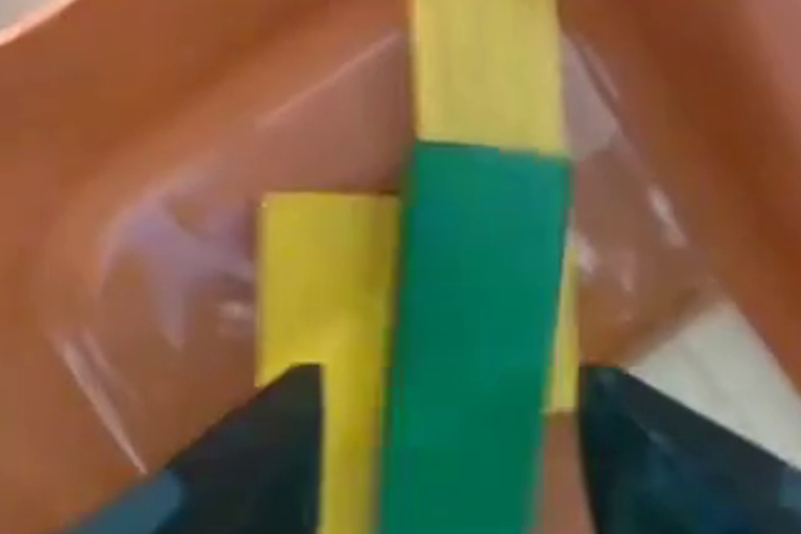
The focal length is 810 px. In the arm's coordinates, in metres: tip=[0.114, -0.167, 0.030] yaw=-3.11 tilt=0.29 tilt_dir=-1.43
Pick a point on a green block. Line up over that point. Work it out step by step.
Green block: at (487, 195)
Spot straight below the gripper: (457, 397)
Error right in the picture ≈ 0.004 m
Error up in the picture ≈ 0.028 m
Picture right, in the arm's axes = (cos(yaw), sin(yaw)) = (cos(-3.11), sin(-3.11)) = (-1.000, -0.032)
Picture up, in the arm's axes = (-sin(yaw), cos(yaw)) = (0.032, -1.000)
Move = error right × picture right + error up × picture up = 0.004 × (-1.000, -0.032) + 0.028 × (0.032, -1.000) = (-0.003, -0.028) m
Target = tip + move = (0.114, -0.167) + (-0.003, -0.028) = (0.111, -0.195) m
Distance to move = √((-0.003)² + (-0.028)²) = 0.028 m
Already lined up (within 0.02 m)? 0.028 ≥ 0.02, so no
